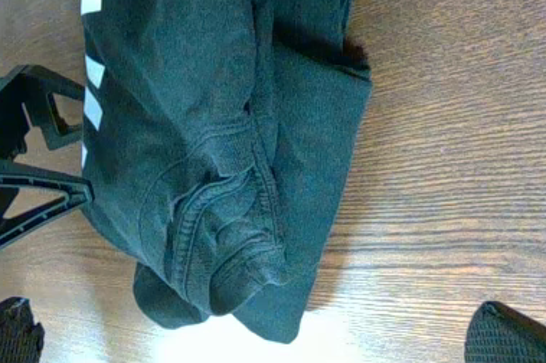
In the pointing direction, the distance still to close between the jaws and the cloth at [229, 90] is 14.6 cm.
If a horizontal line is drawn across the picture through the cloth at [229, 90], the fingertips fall below it.
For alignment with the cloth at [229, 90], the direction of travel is left.
